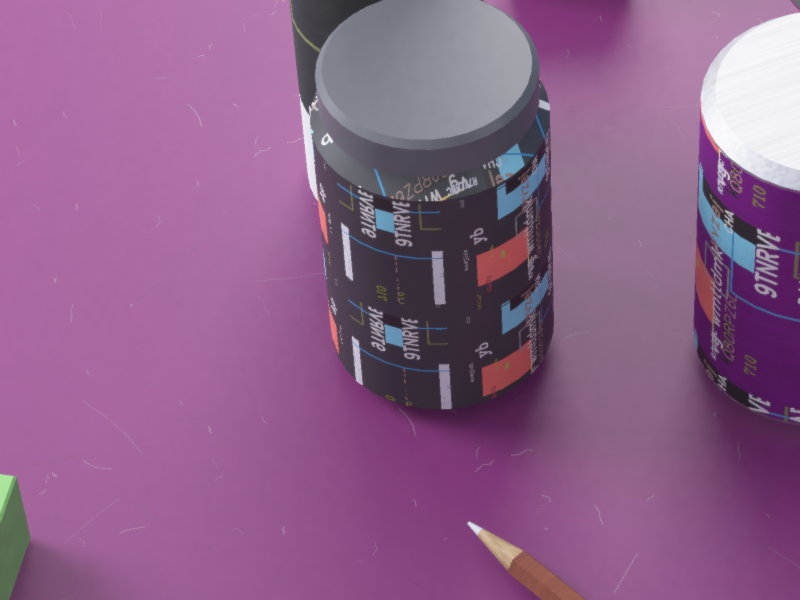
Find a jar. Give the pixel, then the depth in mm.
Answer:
(435, 200), 884 mm

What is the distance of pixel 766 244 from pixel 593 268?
113 millimetres

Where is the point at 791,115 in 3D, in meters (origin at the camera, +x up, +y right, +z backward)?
(0.052, 0.111, -0.884)

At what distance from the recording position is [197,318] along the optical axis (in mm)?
991

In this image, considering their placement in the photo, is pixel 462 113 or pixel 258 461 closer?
pixel 462 113

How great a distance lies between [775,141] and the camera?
877 millimetres

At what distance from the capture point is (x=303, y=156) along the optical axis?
3.399ft

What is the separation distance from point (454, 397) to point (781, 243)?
12.0 cm

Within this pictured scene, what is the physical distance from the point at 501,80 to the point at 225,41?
0.21m

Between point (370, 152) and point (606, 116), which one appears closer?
point (370, 152)

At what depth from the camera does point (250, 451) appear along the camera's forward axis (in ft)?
3.13

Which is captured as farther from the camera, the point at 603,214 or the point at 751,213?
the point at 603,214

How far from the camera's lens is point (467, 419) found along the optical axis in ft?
3.14

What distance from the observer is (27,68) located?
42.14 inches

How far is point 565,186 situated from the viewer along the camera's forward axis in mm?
1021

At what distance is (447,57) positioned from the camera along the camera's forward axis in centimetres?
89.4

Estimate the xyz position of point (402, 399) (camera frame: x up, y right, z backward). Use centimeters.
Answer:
(-3.0, 0.1, -95.4)

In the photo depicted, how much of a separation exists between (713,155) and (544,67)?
0.583ft
